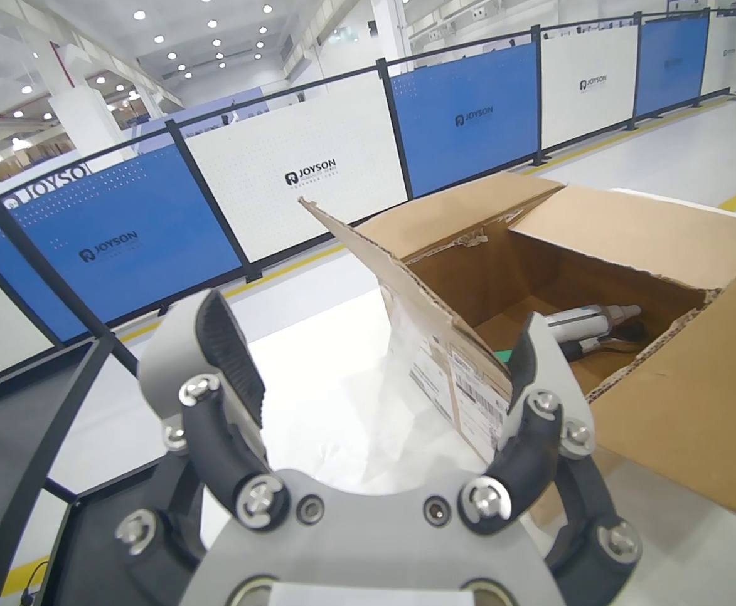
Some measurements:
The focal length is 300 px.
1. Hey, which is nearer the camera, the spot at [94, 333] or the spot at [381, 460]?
The spot at [381, 460].
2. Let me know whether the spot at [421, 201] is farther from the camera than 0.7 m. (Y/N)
N.
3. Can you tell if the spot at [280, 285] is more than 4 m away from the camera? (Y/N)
N.
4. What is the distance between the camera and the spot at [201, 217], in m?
2.16 m.
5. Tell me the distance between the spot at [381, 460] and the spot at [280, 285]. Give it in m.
1.98 m.
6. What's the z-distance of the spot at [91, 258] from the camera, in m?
2.04 m.
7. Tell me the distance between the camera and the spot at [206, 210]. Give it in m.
2.16 m.
